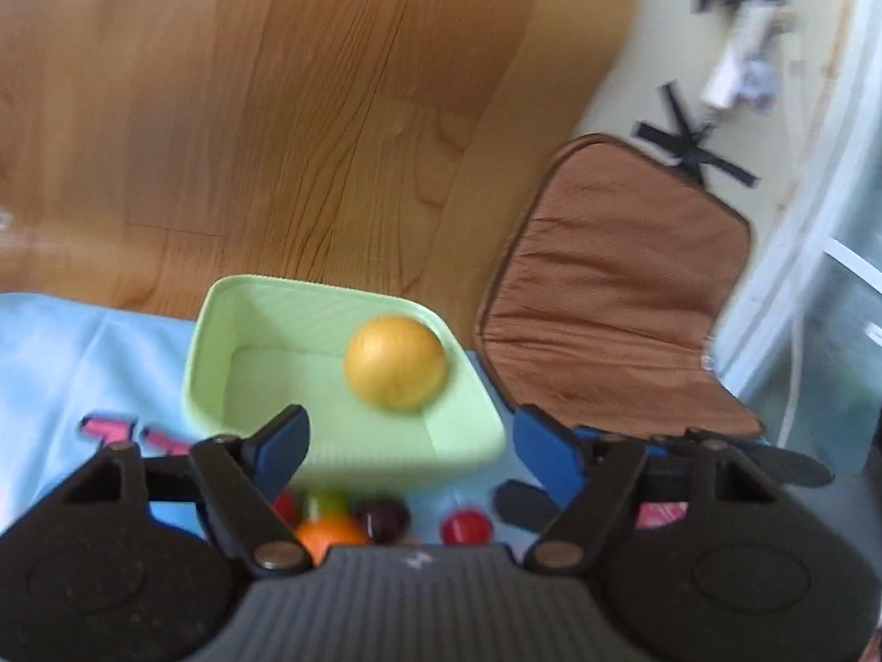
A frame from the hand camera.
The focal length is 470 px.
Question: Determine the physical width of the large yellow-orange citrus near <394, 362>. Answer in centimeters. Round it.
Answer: approximately 7 centimeters

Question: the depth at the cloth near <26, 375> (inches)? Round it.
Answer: approximately 8 inches

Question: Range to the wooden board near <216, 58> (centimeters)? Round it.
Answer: approximately 27 centimeters

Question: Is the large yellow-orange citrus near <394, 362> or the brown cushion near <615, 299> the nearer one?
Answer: the large yellow-orange citrus

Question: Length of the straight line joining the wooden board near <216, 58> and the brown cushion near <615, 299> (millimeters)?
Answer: approximately 438 millimeters

